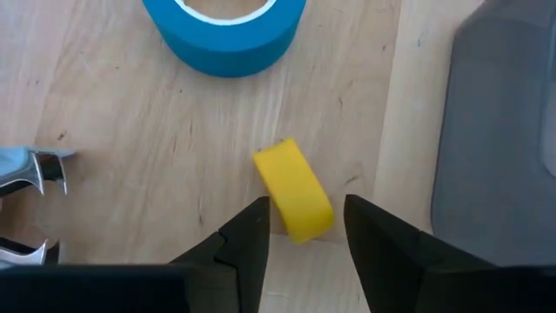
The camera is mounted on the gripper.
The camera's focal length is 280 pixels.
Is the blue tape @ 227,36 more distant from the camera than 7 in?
No
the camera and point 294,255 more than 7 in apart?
No
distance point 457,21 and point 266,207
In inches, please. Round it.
5 in
